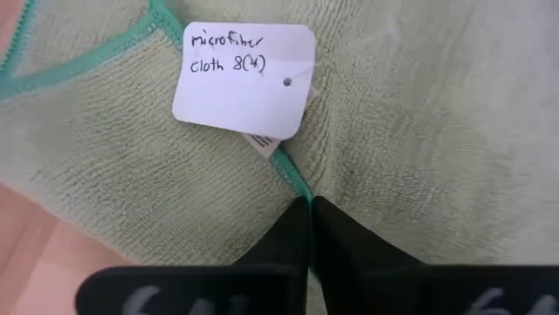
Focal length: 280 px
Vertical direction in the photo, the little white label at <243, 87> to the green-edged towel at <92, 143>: down.
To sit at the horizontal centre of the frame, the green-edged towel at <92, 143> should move right.
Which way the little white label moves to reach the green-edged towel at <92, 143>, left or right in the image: left.
